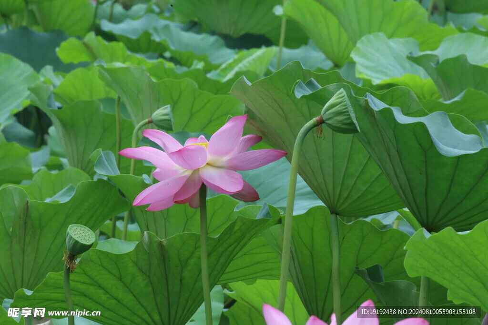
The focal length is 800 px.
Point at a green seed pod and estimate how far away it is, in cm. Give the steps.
Location: (340, 114)
Edge pixels: (333, 95), (346, 132)
Span in pixels = √((346 − 333)² + (132 − 95)²) = 39 px
Real span ≈ 5.4 cm
Depth = focal length × real span / span in pixels = 800 × 5.4 / 39 = 110.8 cm
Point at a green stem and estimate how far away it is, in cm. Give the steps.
Location: (290, 210)
Edge pixels: (279, 308), (308, 121)
Span in pixels = √((308 − 279)² + (308 − 121)²) = 189 px
Real span ≈ 26.6 cm
Depth = focal length × real span / span in pixels = 800 × 26.6 / 189 = 112.6 cm
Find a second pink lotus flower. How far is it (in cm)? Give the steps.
Location: (201, 166)
Edge pixels: (134, 200), (283, 151)
Span in pixels = √((283 − 134)² + (200 − 151)²) = 157 px
Real span ≈ 22.5 cm
Depth = focal length × real span / span in pixels = 800 × 22.5 / 157 = 114.6 cm
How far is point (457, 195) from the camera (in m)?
1.20
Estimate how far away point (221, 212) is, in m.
1.50
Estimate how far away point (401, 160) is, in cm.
120.6
